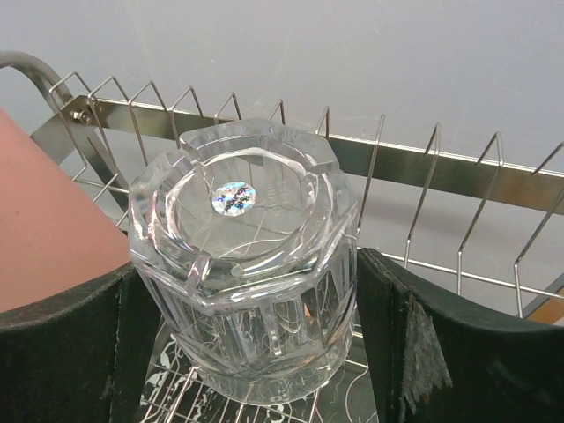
Can you tell how much farther the camera is from pixel (527, 284) than from pixel (228, 40) in cm? Number only. Answer: 8.6
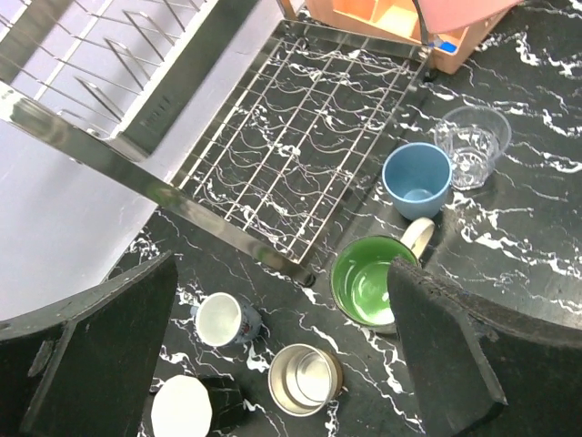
Can you tell how much farther the camera is from pixel (291, 133) than from pixel (125, 141) in cm? Number only. Answer: 40.6
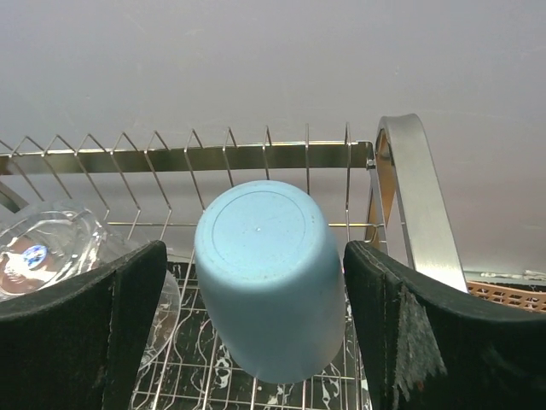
Can you tell how much farther the camera is from pixel (329, 73) than from pixel (495, 367) in cm? Number only. Answer: 27.6
